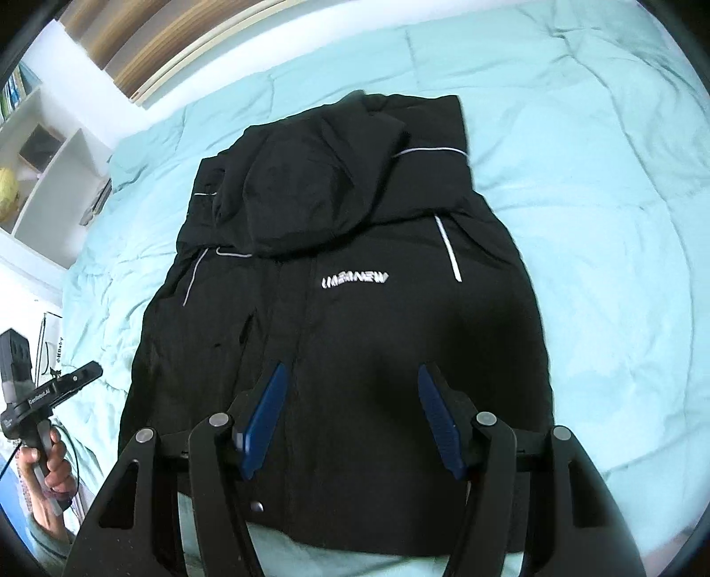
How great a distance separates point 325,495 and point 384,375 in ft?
0.45

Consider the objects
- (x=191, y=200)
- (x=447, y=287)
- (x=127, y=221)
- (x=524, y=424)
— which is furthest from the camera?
(x=127, y=221)

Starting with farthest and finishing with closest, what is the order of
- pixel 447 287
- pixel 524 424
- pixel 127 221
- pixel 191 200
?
pixel 127 221
pixel 191 200
pixel 447 287
pixel 524 424

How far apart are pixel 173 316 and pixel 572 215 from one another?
604 mm

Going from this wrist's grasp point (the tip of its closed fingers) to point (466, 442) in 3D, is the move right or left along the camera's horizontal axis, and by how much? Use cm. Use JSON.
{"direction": "right", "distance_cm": 3.4}

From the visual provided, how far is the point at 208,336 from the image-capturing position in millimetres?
340

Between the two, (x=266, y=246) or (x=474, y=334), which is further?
(x=266, y=246)

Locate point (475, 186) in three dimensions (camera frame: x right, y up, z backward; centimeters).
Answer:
(17.0, 15.1, -32.4)

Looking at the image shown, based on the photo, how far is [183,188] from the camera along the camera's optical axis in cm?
53.4

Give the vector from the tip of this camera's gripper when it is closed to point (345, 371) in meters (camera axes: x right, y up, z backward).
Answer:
(-0.006, -0.038, -0.137)

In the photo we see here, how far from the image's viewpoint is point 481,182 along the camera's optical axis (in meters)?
0.32

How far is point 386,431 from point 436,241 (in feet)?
0.68

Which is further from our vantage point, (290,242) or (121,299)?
(121,299)

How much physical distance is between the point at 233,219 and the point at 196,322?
0.16 meters

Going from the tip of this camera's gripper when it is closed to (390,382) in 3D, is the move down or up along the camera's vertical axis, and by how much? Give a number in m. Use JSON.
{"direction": "down", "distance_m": 0.045}

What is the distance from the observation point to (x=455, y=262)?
10.91 inches

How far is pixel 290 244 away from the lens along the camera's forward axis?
0.988 feet

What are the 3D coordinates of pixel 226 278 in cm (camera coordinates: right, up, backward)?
(-18.2, 2.8, -37.5)

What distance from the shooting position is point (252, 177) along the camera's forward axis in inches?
13.19

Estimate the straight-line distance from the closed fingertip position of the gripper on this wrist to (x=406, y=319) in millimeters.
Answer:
152

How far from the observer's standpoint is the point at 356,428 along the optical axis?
24.4 centimetres

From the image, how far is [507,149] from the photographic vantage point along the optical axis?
31.6 centimetres

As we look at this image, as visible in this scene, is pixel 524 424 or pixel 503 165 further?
pixel 503 165

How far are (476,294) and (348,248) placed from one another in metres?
0.16

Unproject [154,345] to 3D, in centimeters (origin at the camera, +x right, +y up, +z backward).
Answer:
(-32.4, -8.0, -36.4)

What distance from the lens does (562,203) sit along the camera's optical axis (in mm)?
264

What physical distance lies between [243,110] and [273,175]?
48.0 cm
